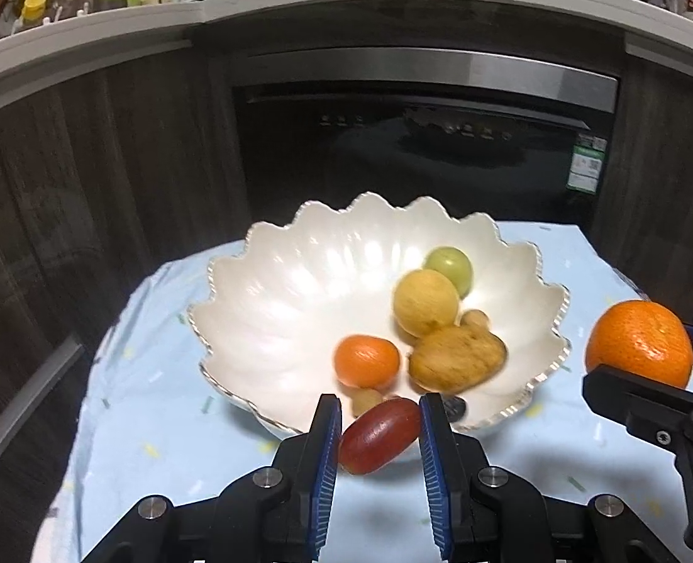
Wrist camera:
Prompt: In terms of distance from the camera, does pixel [53, 214] exceed pixel [661, 402]? Write 1 for yes and 0 for no.
Response: 1

Prompt: Pixel [272, 373] — depth (meters)? Number only.
Response: 0.283

Prompt: Pixel [99, 234] is further than pixel [155, 390] by how much (meters)? Number only.
Response: 0.168

Prompt: From where this photo was taken, how far away is pixel [376, 2] (meters)? Number only.
Response: 0.424

